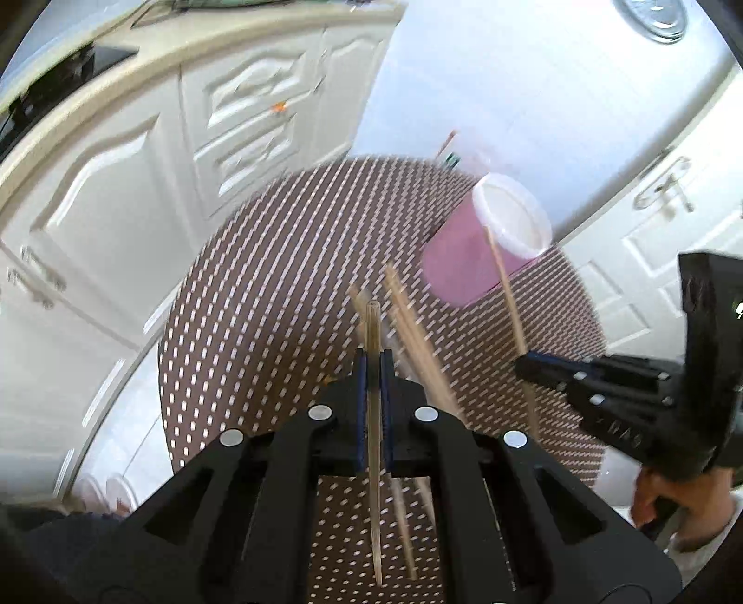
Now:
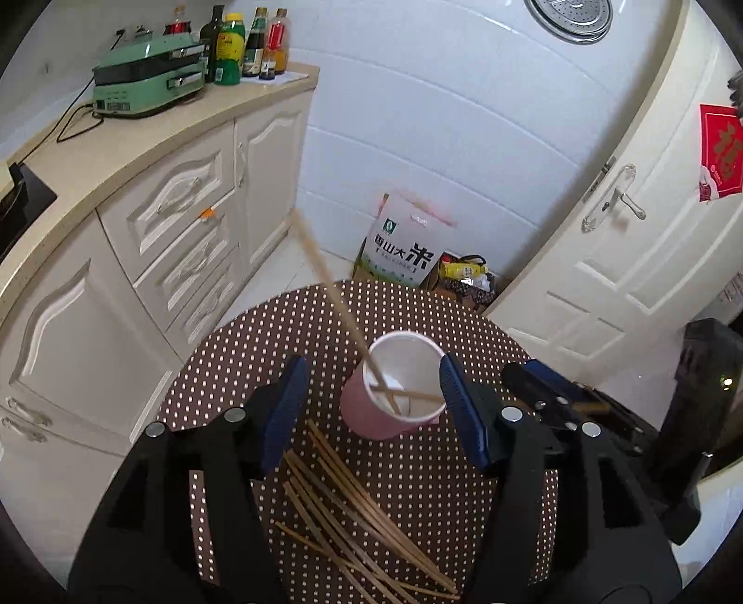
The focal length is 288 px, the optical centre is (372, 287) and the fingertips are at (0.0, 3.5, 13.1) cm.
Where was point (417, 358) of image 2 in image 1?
[515, 222]
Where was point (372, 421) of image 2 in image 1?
[457, 260]
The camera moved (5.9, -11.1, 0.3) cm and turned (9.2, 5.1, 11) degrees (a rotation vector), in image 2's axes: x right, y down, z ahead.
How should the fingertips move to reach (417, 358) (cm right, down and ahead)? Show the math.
Same point in image 1: (515, 222)
Lens distortion: too large to triangulate
Depth by eye ≈ 25.2 cm
Right of the camera ≈ 4.0 cm
Down from the camera ≈ 6.4 cm
From the fingertips = (right, down, depth) - fingertips = (4.0, 6.4, 25.2) - (0.0, 3.5, 13.1) = (4.0, 2.9, 12.1) cm
Between the fingers? no
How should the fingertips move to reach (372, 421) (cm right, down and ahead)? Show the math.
Same point in image 1: (457, 260)
Lens distortion: too large to triangulate
Depth by eye ≈ 22.8 cm
Right of the camera ≈ 0.0 cm
Down from the camera ≈ 11.5 cm
From the fingertips = (right, down, depth) - fingertips = (0.0, 11.5, 22.8) - (0.0, 3.5, 13.1) = (0.0, 8.0, 9.7) cm
Between the fingers? no
